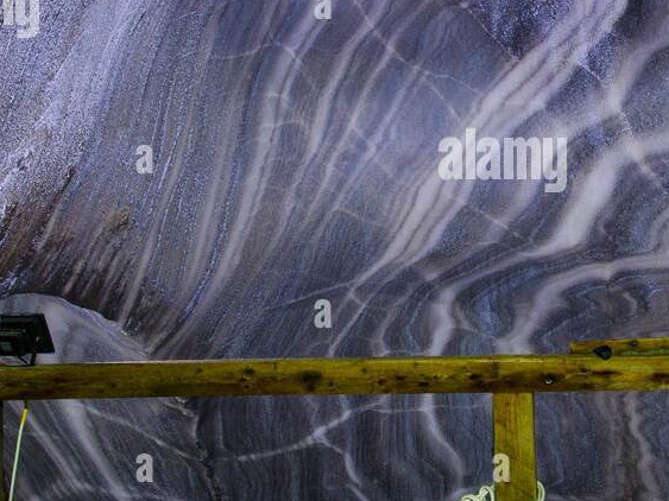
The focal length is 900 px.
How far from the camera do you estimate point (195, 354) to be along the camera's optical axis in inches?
158

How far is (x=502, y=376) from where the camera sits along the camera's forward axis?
2.99m

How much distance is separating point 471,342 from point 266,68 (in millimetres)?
1457

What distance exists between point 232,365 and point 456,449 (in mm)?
1192

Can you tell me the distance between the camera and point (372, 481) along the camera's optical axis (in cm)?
395

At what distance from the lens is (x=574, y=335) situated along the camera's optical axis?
369cm

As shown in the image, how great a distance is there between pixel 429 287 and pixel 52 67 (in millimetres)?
1836

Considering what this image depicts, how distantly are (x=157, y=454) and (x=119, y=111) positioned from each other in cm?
150

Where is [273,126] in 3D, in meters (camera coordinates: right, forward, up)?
(-0.25, 3.92, 0.53)

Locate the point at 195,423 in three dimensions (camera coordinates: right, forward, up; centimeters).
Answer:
(-58, 412, -75)

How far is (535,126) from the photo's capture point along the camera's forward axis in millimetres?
3663

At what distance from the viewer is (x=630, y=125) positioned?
3.58m

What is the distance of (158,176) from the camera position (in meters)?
4.01

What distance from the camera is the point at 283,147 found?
154 inches

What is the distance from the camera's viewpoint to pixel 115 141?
159 inches

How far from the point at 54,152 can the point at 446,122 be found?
1.66 metres

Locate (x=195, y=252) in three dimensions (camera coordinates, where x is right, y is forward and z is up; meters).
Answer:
(-0.57, 4.00, 0.00)

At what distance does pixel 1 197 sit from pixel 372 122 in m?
1.58
